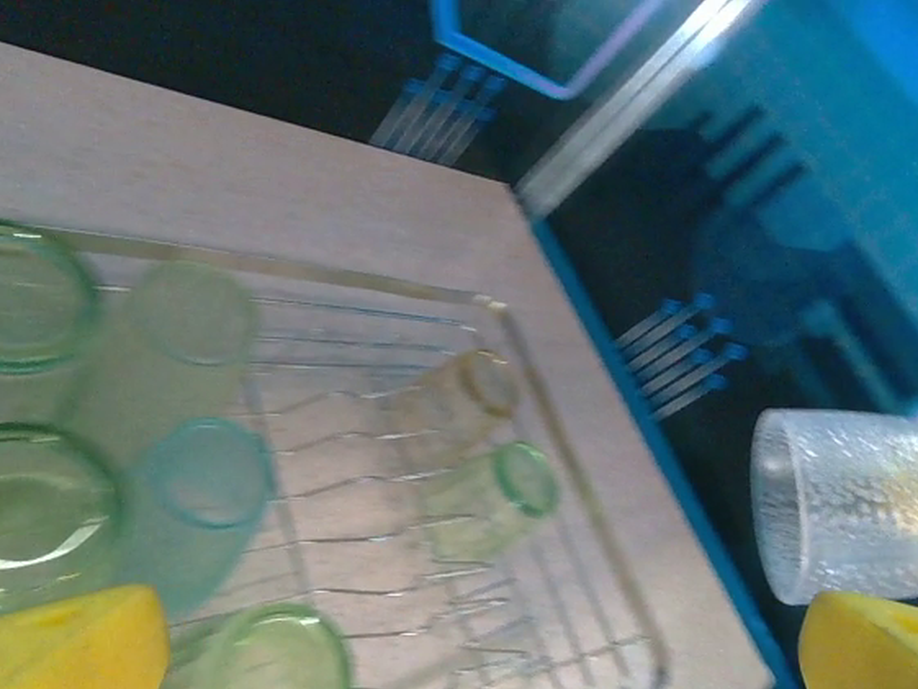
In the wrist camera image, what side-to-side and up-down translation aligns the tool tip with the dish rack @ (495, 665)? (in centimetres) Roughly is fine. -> right 1cm, down 32cm
